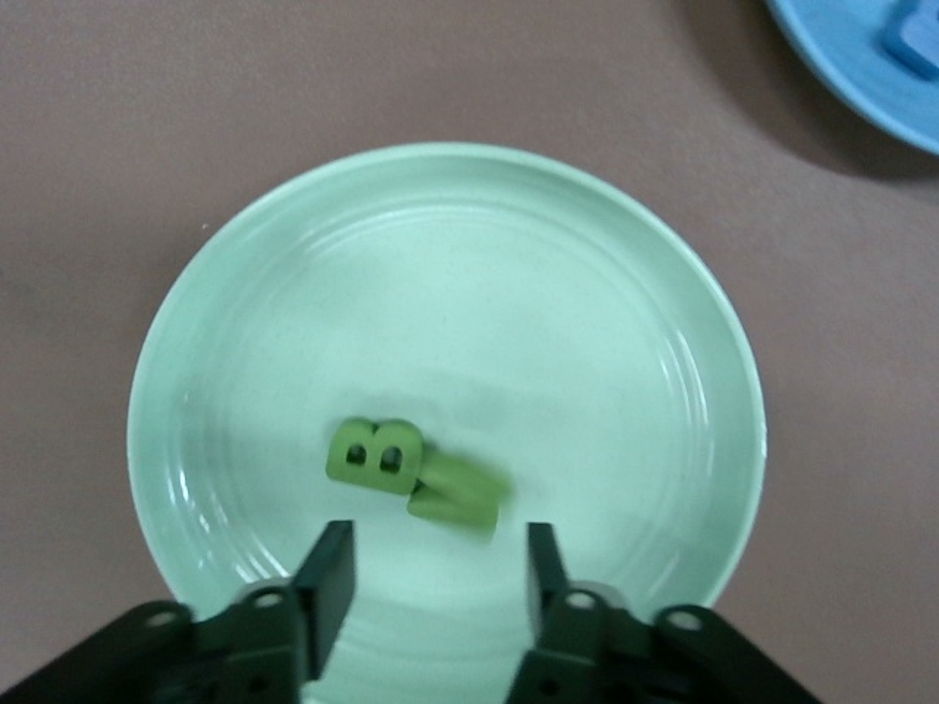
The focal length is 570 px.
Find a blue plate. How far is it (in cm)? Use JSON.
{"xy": [866, 74], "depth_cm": 16.6}
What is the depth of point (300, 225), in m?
0.168
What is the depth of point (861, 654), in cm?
22.7
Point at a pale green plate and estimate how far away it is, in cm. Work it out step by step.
Position in the image: (514, 294)
Edge pixels: (152, 553), (723, 290)
Size in the image = √((723 - 152)² + (553 - 290)²) = 629 px
Actual size ≈ 19.3 cm
Depth = focal length × actual size / size in the image = 570 × 19.3 / 629 = 17.5 cm
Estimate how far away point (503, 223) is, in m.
0.176
